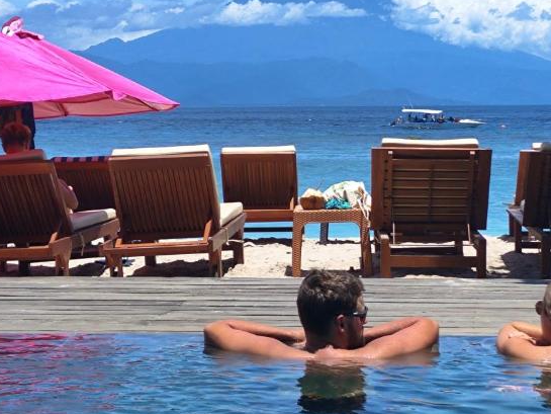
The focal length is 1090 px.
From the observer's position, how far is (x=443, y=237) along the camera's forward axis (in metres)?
9.35

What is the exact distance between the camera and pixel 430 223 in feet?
29.7

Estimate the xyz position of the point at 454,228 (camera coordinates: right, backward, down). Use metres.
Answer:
(1.49, -9.00, 0.18)

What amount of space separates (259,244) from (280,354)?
6468mm

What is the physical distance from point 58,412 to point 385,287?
105 inches

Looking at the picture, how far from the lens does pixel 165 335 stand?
5.89m

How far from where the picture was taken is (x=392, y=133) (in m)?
76.0

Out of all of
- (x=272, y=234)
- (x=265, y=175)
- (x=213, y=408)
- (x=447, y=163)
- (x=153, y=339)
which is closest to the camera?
(x=213, y=408)

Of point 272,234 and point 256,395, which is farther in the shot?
point 272,234

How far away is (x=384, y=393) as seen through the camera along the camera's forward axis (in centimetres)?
500

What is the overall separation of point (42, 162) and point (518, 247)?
4.63 metres

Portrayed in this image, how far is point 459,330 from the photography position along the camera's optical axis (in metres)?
5.81

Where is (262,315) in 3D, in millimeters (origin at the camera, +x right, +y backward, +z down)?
(-73, -6217, 613)

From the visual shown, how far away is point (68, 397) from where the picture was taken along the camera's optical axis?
5023 mm

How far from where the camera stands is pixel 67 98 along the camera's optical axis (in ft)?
25.1

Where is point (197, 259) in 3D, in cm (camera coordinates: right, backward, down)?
(-75, -1055, 50)

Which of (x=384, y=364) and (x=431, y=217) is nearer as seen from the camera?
(x=384, y=364)

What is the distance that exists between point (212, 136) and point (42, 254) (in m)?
62.6

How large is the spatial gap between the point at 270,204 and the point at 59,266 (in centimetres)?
363

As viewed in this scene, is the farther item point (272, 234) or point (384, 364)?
point (272, 234)

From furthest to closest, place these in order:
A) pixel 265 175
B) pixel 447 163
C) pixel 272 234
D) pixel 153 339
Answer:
pixel 272 234, pixel 265 175, pixel 447 163, pixel 153 339

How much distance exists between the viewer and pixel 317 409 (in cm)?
487

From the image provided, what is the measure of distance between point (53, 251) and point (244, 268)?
209 centimetres
